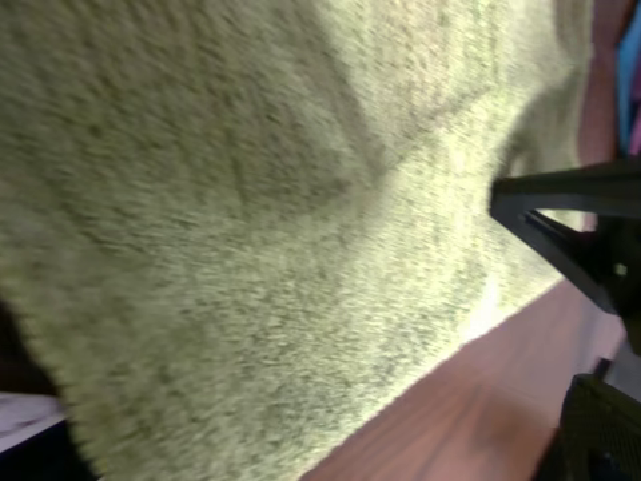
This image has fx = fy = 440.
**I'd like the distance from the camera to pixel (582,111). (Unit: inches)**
Roughly 11.4 inches.

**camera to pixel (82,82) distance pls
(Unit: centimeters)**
7.6 centimeters from the camera.

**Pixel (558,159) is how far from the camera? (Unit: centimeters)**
Close to 24.7 centimeters.

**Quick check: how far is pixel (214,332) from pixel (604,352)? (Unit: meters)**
~0.712 meters

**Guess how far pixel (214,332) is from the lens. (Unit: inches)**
Roughly 4.1 inches from the viewpoint.

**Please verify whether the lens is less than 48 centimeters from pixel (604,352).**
No.

